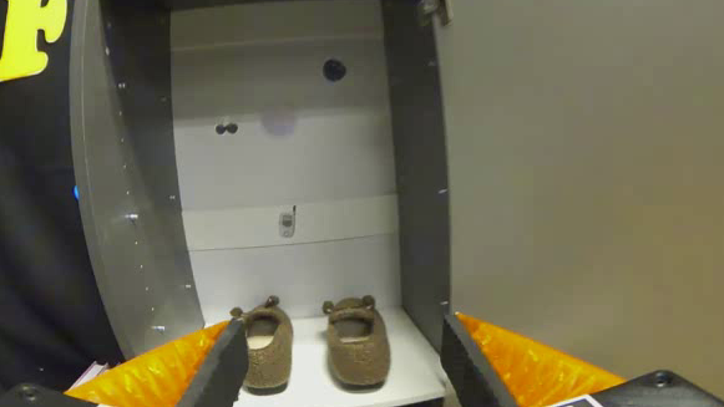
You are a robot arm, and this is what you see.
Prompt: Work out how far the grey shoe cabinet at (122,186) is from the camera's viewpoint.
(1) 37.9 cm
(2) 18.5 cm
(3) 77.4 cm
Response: (1) 37.9 cm

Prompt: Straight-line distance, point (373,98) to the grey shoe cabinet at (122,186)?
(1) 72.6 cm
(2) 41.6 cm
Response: (2) 41.6 cm

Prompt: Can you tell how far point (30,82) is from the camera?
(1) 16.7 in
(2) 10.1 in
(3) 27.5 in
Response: (3) 27.5 in

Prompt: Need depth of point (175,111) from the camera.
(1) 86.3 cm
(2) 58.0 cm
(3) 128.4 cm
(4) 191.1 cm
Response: (2) 58.0 cm

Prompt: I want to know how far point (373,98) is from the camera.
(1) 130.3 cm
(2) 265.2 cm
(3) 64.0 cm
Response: (3) 64.0 cm

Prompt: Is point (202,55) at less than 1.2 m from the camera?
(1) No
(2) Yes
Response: (2) Yes

